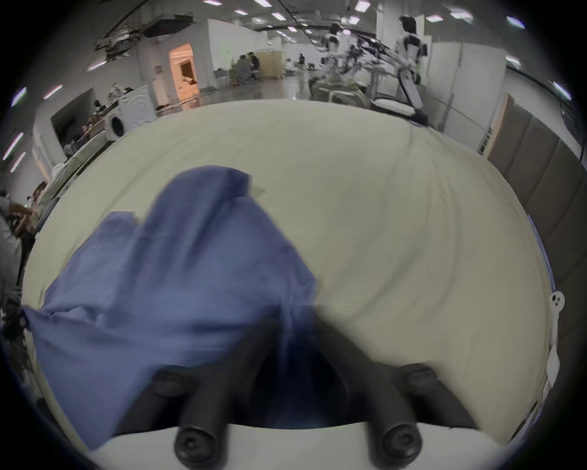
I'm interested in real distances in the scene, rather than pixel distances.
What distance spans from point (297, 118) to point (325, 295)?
410 millimetres

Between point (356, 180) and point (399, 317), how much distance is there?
17.2 centimetres

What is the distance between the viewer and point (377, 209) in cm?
18.3

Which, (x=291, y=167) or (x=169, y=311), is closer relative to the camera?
(x=169, y=311)

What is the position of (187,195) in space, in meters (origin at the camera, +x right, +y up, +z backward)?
(-0.108, 0.041, -0.153)

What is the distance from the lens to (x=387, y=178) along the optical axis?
221 millimetres

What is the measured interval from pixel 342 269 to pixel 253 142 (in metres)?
0.262

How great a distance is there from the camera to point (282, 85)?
150.34 inches

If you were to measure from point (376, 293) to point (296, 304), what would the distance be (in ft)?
0.228

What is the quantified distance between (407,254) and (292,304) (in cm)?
12.3

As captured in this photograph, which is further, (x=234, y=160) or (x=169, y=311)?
(x=234, y=160)

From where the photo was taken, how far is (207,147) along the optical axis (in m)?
0.279

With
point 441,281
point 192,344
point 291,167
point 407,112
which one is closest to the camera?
point 192,344

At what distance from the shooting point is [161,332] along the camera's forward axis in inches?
3.63

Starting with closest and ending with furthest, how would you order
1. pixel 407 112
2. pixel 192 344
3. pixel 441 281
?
pixel 192 344 < pixel 441 281 < pixel 407 112

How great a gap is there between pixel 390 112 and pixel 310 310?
221.1 cm

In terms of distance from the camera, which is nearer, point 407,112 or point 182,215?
point 182,215

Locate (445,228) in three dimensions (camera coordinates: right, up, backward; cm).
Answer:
(19.7, 0.9, -16.9)

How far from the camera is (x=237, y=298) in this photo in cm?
11.0

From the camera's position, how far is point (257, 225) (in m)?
0.145

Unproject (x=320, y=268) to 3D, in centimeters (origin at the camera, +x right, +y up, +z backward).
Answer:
(2.3, -2.7, -14.2)

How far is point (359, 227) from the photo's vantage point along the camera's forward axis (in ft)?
0.551

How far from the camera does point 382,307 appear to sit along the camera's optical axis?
0.399 feet
